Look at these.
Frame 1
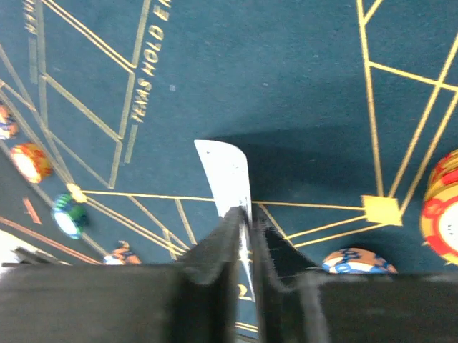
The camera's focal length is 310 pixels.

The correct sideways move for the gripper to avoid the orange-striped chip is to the right.
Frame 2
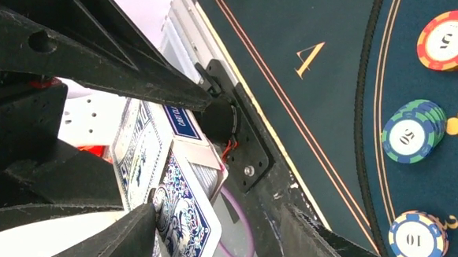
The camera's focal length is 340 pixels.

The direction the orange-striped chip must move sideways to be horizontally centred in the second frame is left.
